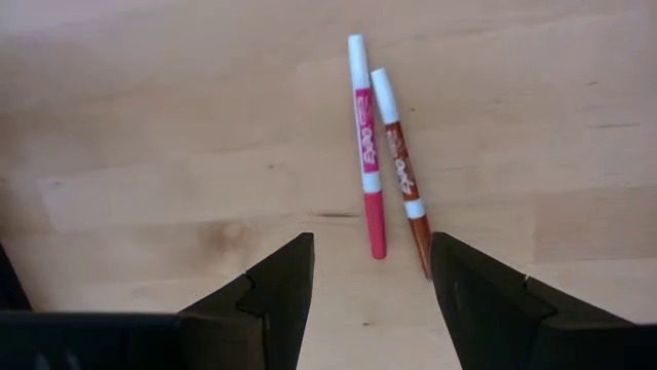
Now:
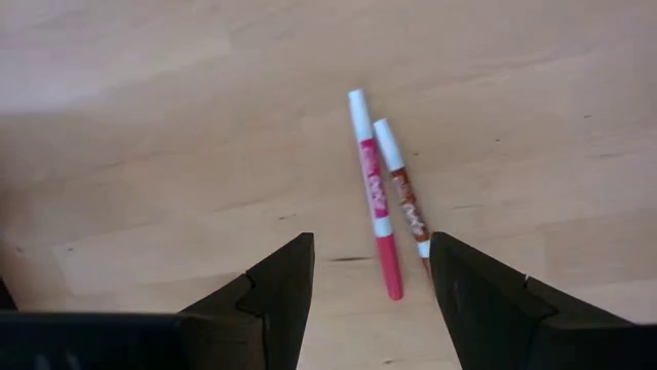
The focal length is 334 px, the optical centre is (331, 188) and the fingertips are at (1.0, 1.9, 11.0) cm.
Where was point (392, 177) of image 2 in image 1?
[386, 130]
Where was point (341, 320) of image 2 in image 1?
[322, 280]
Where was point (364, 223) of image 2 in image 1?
[353, 176]
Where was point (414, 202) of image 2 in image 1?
[405, 159]
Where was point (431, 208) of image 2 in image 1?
[423, 168]
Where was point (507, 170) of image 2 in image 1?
[504, 133]
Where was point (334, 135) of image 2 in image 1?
[329, 83]
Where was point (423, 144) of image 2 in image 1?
[420, 98]
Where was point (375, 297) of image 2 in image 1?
[359, 257]
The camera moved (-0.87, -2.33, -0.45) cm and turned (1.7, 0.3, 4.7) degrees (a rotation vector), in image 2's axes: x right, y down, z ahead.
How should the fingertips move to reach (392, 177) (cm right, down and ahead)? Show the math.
In image 1: (386, 130)
Lens distortion: small
Without the rotation = (386, 130) rotated by (-1.7, -0.3, -4.7) degrees = (379, 136)
Shift in y = 136 − 177 = -41 px
Pixels from centre = 136 − 188 = -52 px
Depth = (focal length × move down − pixels from centre × move ahead) / shift = (334 × (-2.33) − (-52) × (-0.45)) / (-41) = (-778.22 − 23.4) / (-41) = -801.62 / (-41) = 19.6 cm
Right of the camera = (x − centre x) × depth / focal length = (392 − 331) × 19.6 / 334 = 3.6 cm
Down from the camera = (y − centre y) × depth / focal length = (177 − 188) × 19.6 / 334 = -0.6 cm
Offset = (right, down, depth) − fingertips = (3.6, -0.6, 19.6) − (1.0, 1.9, 11.0) = (2.6, -2.5, 8.6) cm
Between the fingers? no
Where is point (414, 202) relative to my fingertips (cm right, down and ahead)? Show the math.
In image 1: (405, 159)
Lens distortion: small
Without the rotation = (405, 159) rotated by (-1.7, -0.3, -4.7) degrees = (401, 163)
Shift in y = 163 − 202 = -39 px
Pixels from centre = 163 − 188 = -25 px
Depth = (focal length × move down − pixels from centre × move ahead) / shift = (334 × (-2.33) − (-25) × (-0.45)) / (-39) = (-778.22 − 11.25) / (-39) = -789.47 / (-39) = 20.2 cm
Right of the camera = (x − centre x) × depth / focal length = (414 − 331) × 20.2 / 334 = 5.0 cm
Down from the camera = (y − centre y) × depth / focal length = (202 − 188) × 20.2 / 334 = 0.8 cm
Offset = (right, down, depth) − fingertips = (5.0, 0.8, 20.2) − (1.0, 1.9, 11.0) = (4.0, -1.1, 9.2) cm
Between the fingers? no
